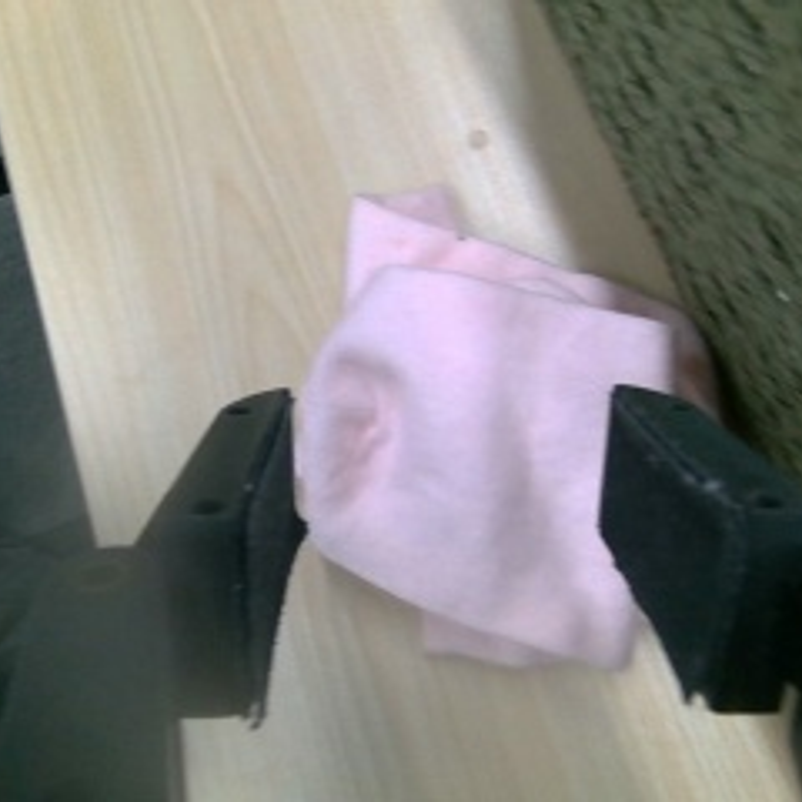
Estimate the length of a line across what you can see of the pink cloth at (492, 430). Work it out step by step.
True size ≈ 11.0 cm
Edge pixels: (427, 642), (544, 262)
Size in pixels = √((544 − 427)² + (642 − 262)²) = 398 px
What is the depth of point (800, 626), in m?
0.072
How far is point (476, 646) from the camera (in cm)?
19.2
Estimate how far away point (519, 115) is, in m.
0.215
